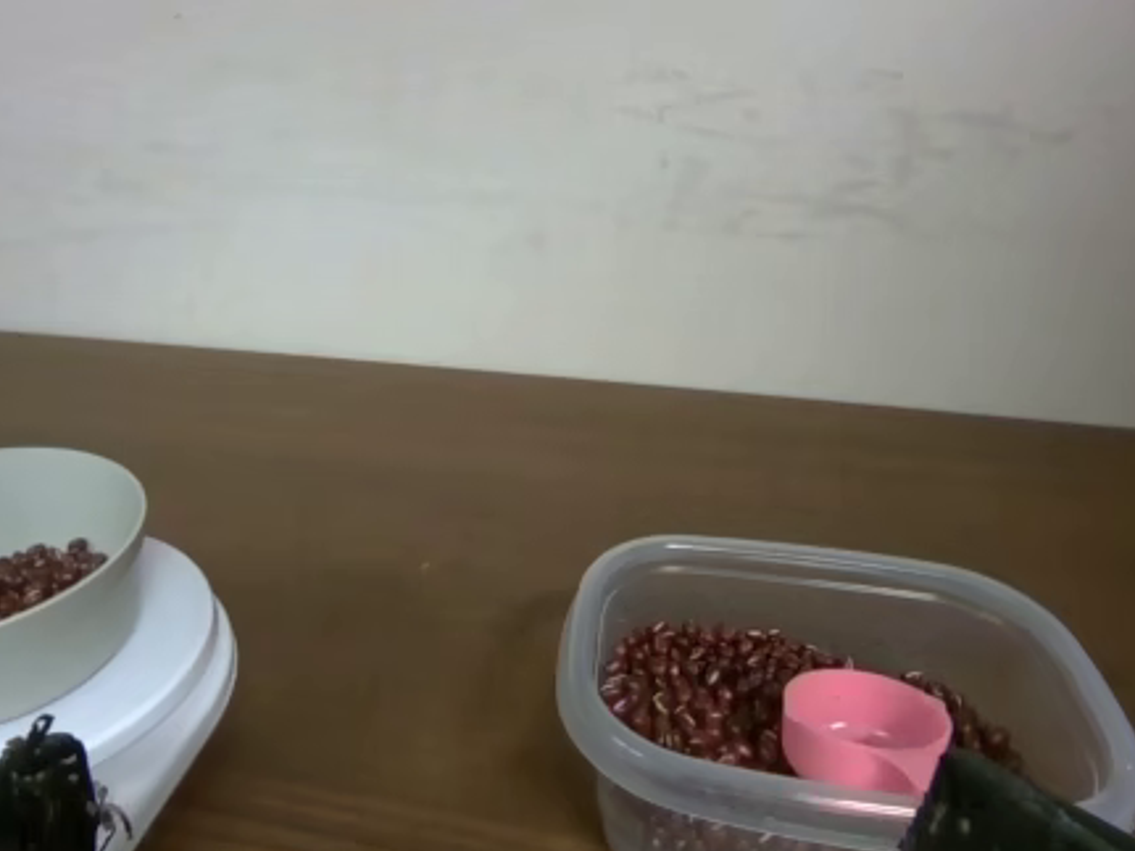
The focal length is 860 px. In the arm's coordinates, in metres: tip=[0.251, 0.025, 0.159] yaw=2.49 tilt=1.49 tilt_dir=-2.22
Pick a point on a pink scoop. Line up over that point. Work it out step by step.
Pink scoop: at (867, 715)
Spot straight below the gripper: below the picture
Offset right in the picture: about 0.109 m
Offset up in the picture: about 0.128 m
Picture right, in the arm's axes = (cos(yaw), sin(yaw)) = (cos(2.49), sin(2.49)) = (-0.795, 0.606)
Picture up, in the arm's axes = (-sin(yaw), cos(yaw)) = (-0.606, -0.795)
Move = offset right * picture right + offset up * picture up = 0.109 * (-0.795, 0.606) + 0.128 * (-0.606, -0.795) = (-0.164, -0.036) m
Target = tip + move = (0.251, 0.025) + (-0.164, -0.036) = (0.087, -0.011) m
Distance to move = sqrt((-0.164)^2 + (-0.036)^2) = 0.168 m
Lined up before the move (within 0.02 m)? 0.168 >= 0.02, so no
